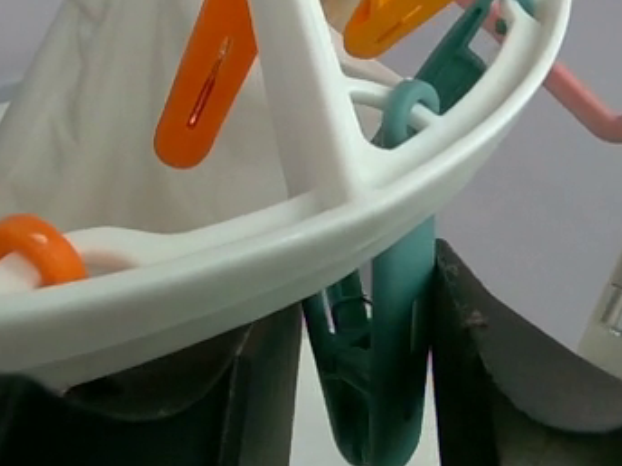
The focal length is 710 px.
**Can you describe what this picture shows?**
A gripper's dark fingers are around a teal clip hanging from a white plastic drying rack, with orange clips and pale fabric nearby.

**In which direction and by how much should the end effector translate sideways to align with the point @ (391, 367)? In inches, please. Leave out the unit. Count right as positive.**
+0.2

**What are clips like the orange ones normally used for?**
Hanging laundry to dry

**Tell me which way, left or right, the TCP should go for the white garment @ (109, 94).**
left

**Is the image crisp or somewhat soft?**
Somewhat soft

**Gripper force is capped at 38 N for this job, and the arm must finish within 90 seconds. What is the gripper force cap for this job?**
The gripper force is capped at 38 N.

